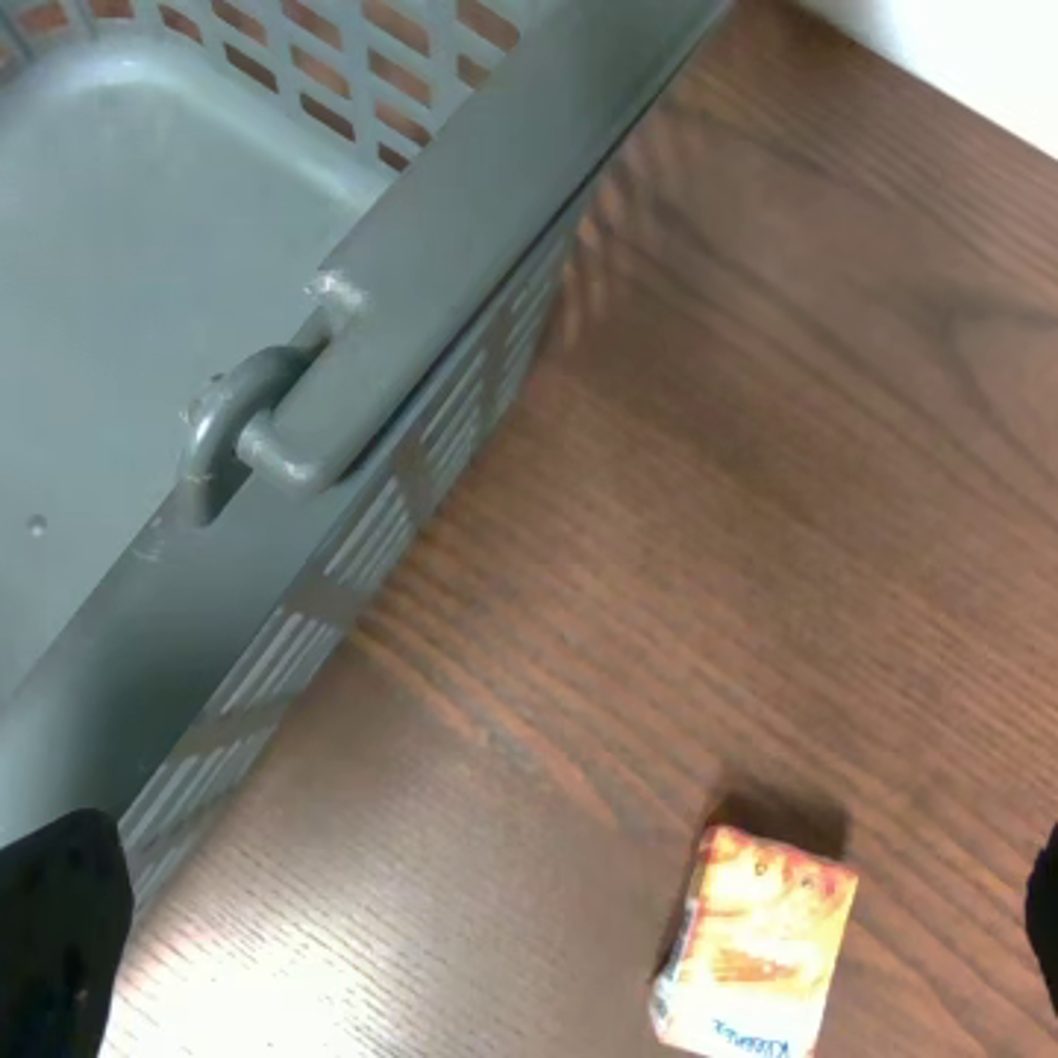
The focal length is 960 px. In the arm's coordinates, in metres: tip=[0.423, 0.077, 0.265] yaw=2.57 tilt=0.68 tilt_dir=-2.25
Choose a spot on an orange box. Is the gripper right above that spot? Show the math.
Orange box: pixel (745, 983)
Spot straight below the gripper: (505, 779)
Gap right in the image ≈ 0.082 m
Gap up in the image ≈ -0.066 m
Image right, in the arm's axes = (cos(yaw), sin(yaw)) = (cos(2.57), sin(2.57)) = (-0.841, 0.541)
Image up, in the arm's axes = (-sin(yaw), cos(yaw)) = (-0.541, -0.841)
Move = gap right × image right + gap up × image up = 0.082 × (-0.841, 0.541) + (-0.066) × (-0.541, -0.841) = (-0.033, 0.100) m
New position = tip + move = (0.423, 0.077) + (-0.033, 0.100) = (0.390, 0.177) m
Distance to move = √((-0.033)² + 0.100²) = 0.105 m
Lined up (within 0.02 m)? 0.105 ≥ 0.02, so no
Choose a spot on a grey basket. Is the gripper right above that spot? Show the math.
Grey basket: pixel (77, 354)
Spot straight below the gripper: (505, 779)
Gap right in the image ≈ -0.173 m
Gap up in the image ≈ 0.162 m
Image right, in the arm's axes = (cos(yaw), sin(yaw)) = (cos(2.57), sin(2.57)) = (-0.841, 0.541)
Image up, in the arm's axes = (-sin(yaw), cos(yaw)) = (-0.541, -0.841)
Move = gap right × image right + gap up × image up = -0.173 × (-0.841, 0.541) + 0.162 × (-0.541, -0.841) = (0.058, -0.230) m
New position = tip + move = (0.423, 0.077) + (0.058, -0.230) = (0.481, -0.153) m
Distance to move = √(0.058² + (-0.230)²) = 0.237 m
Lined up (within 0.02 m)? 0.237 ≥ 0.02, so no
